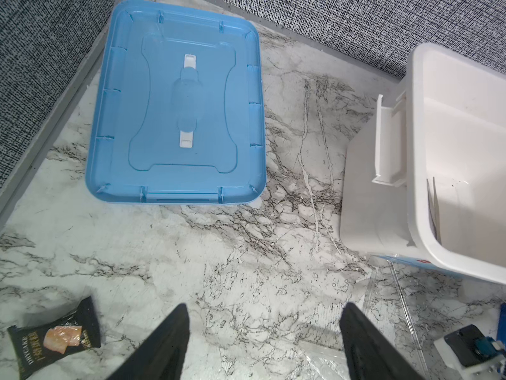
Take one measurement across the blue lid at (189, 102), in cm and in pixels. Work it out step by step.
Actual size ~ 25.1 cm
Opposite edges: (97, 100), (262, 104)
Size in the image = sqrt((262 - 97)**2 + (104 - 100)**2) = 165 px
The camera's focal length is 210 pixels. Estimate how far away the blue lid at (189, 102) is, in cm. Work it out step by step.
Depth = focal length * actual size / size in the image = 210 * 25.1 / 165 = 31.9 cm
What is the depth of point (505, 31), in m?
0.39
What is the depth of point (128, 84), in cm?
33.2
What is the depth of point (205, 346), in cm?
27.2
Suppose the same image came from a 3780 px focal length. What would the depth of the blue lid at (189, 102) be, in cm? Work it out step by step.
Depth = focal length * actual size / size in the image = 3780 * 25.1 / 165 = 575.0 cm
